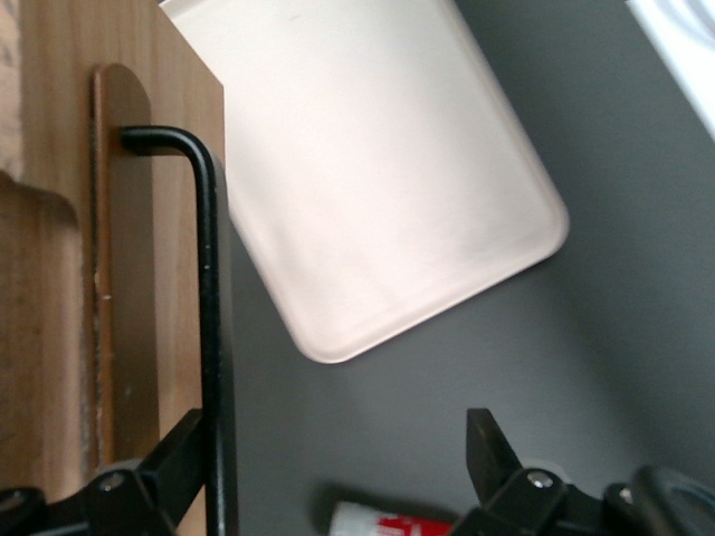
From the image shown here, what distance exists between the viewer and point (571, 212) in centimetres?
39.2

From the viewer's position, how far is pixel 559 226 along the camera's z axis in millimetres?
392

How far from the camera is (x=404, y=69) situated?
0.40 m

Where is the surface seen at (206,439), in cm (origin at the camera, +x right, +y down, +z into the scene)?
(-4.9, 5.4, 13.5)

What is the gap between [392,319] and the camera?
0.40 m

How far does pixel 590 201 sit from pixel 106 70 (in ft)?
1.26

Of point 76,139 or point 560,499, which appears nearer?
point 560,499

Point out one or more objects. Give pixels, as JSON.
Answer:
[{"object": "thin black wire handle", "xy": [209, 314]}]

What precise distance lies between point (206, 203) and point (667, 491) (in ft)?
0.47

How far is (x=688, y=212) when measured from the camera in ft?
1.27

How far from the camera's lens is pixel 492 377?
1.299 ft

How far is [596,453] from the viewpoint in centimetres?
39.1

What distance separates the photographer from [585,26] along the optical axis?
39.4 cm

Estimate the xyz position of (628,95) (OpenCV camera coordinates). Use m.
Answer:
(0.244, -0.159, 0.390)

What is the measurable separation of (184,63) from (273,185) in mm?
198

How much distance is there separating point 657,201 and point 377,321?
0.911 ft

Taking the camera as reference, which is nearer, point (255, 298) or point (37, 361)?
point (37, 361)

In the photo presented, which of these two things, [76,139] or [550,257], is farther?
[550,257]
